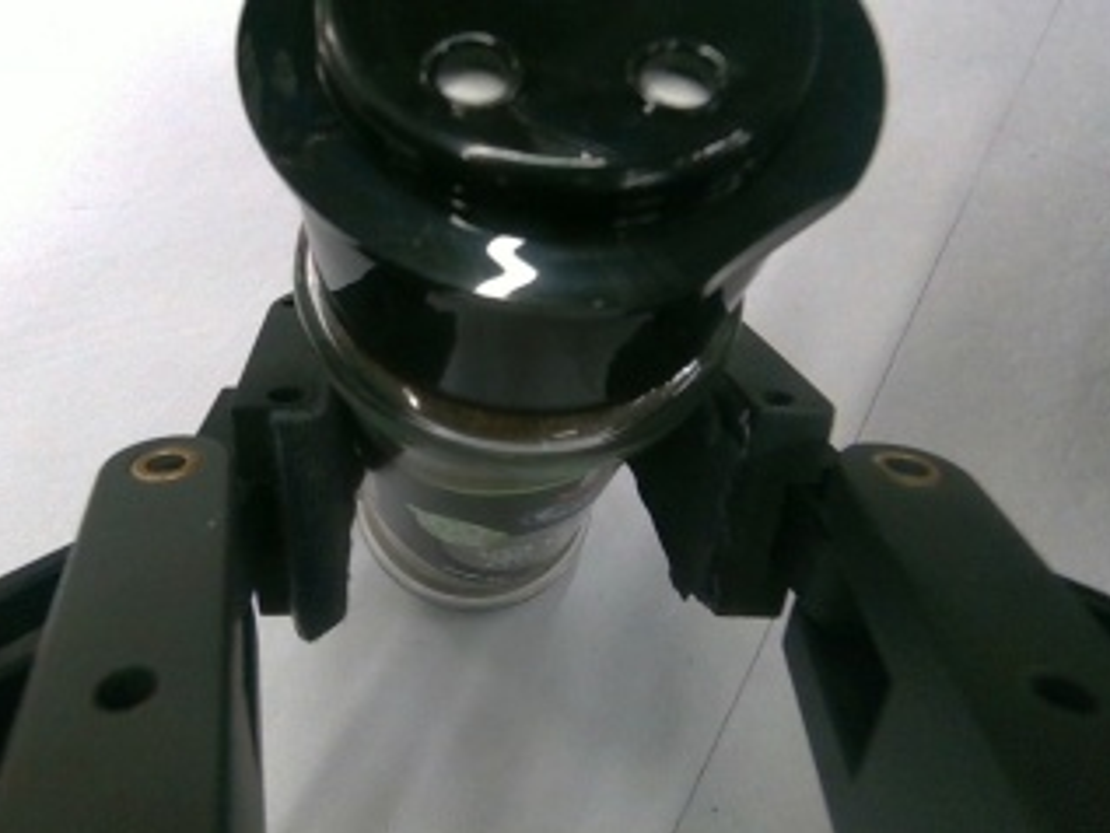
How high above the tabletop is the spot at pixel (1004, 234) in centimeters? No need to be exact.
0 cm.

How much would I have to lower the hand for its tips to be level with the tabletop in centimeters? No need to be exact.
4 cm.

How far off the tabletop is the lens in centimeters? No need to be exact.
14 cm.

